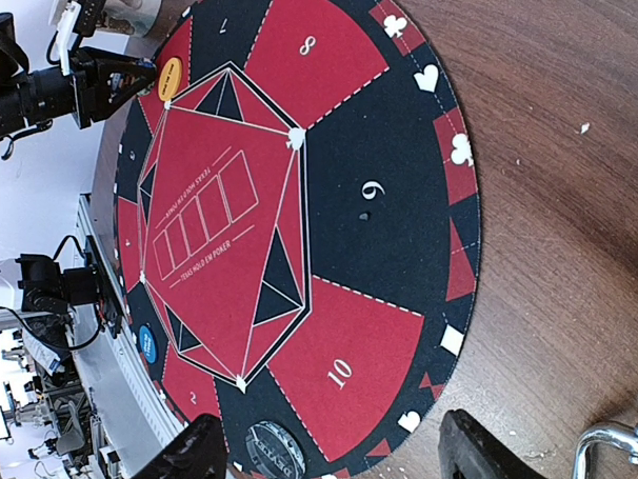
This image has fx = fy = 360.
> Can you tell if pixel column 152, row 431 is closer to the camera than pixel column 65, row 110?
No.
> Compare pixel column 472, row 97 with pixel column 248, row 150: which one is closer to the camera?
Pixel column 472, row 97.
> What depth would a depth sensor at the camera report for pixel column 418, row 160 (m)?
Approximately 0.173 m.
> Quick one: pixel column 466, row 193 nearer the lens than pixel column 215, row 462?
No.
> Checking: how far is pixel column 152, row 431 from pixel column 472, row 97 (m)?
Approximately 0.571 m.
